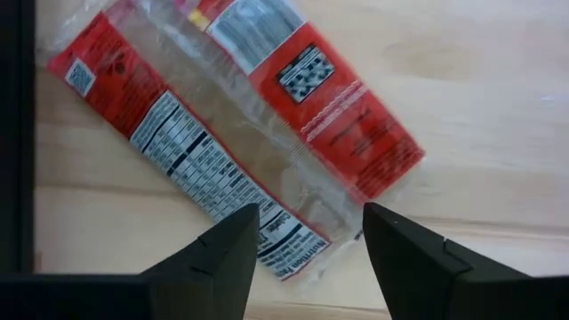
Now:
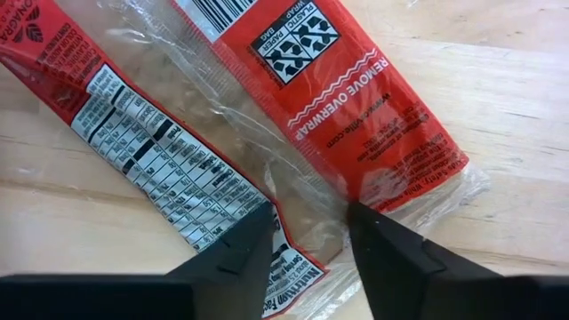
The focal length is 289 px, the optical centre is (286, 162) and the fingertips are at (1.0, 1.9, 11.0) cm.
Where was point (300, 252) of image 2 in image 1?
[311, 227]
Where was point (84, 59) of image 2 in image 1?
[151, 87]
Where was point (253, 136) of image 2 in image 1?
[277, 139]
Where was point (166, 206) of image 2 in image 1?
[200, 201]
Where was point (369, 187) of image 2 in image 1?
[359, 176]
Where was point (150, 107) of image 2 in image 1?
[192, 123]
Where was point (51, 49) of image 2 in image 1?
[129, 80]
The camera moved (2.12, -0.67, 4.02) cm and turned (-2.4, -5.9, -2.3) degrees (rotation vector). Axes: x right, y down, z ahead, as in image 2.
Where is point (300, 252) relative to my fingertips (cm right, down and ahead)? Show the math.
Match in image 1: (311, 227)
Lens distortion: small
Without the rotation = (311, 227) rotated by (2.4, 5.9, 2.3) degrees = (339, 217)
Shift in x = 339 − 300 = 39 px
Pixels from centre = 339 − 286 = 53 px
Depth = (focal length × move right − pixels from centre × move ahead) / shift = (289 × 2.12 − 53 × 4.02) / 39 = (612.68 − 213.06) / 39 = 399.62 / 39 = 10.2 cm
Right of the camera = (x − centre x) × depth / focal length = (300 − 286) × 10.2 / 289 = 0.5 cm
Down from the camera = (y − centre y) × depth / focal length = (252 − 162) × 10.2 / 289 = 3.2 cm
Offset = (right, down, depth) − fingertips = (0.5, 3.2, 10.2) − (1.0, 1.9, 11.0) = (-0.5, 1.3, -0.8) cm
Is that point where the fingertips would close? yes
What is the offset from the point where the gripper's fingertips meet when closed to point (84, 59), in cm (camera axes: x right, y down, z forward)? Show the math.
Match in image 1: (151, 87)
Lens distortion: small
Without the rotation = (151, 87) rotated by (2.4, 5.9, 2.3) degrees = (188, 73)
Shift in x = 188 − 84 = 104 px
Pixels from centre = 188 − 286 = -98 px
Depth = (focal length × move right − pixels from centre × move ahead) / shift = (289 × 2.12 − (-98) × 4.02) / 104 = (612.68 − (-393.96)) / 104 = 1006.64 / 104 = 9.7 cm
Right of the camera = (x − centre x) × depth / focal length = (84 − 286) × 9.7 / 289 = -6.8 cm
Down from the camera = (y − centre y) × depth / focal length = (59 − 162) × 9.7 / 289 = -3.5 cm
Offset = (right, down, depth) − fingertips = (-6.8, -3.5, 9.7) − (1.0, 1.9, 11.0) = (-7.8, -5.4, -1.3) cm
Is that point where the fingertips would close? no
